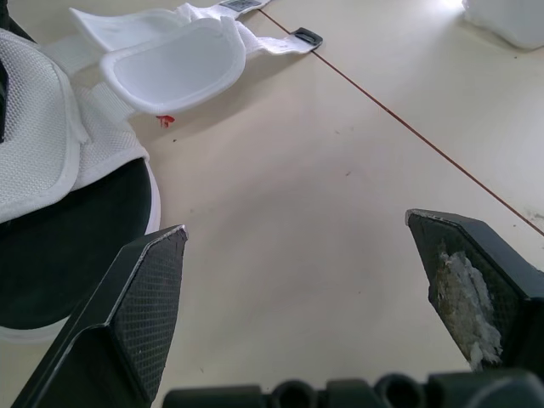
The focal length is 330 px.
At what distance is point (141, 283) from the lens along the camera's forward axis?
0.227 feet

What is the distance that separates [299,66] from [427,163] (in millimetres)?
116

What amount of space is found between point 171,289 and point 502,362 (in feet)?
0.245

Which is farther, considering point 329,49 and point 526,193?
point 329,49

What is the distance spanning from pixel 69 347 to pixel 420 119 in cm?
21.1

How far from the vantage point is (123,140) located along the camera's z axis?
0.591 feet

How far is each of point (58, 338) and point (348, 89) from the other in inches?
8.53

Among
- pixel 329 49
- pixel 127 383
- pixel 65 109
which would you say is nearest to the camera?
pixel 127 383

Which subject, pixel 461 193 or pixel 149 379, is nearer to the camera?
pixel 149 379

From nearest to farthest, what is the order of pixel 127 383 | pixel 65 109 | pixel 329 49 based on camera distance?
pixel 127 383 → pixel 65 109 → pixel 329 49

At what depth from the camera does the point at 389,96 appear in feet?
0.721

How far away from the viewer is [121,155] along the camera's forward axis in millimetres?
175

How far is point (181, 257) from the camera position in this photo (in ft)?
0.330

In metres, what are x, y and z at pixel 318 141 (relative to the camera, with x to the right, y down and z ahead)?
(0.027, -0.039, 0.205)

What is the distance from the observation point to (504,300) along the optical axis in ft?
0.200

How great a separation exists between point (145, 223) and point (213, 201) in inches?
1.46

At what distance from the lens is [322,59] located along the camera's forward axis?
9.62 inches

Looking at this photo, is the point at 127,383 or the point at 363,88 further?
the point at 363,88

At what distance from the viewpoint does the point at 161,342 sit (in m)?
0.077

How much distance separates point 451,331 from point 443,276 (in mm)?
13

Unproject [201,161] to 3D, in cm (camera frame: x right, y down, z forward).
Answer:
(-4.3, -2.6, 19.7)

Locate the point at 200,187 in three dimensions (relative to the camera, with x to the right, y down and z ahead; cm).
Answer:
(-4.1, -1.0, 18.6)

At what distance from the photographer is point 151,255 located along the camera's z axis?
0.249ft
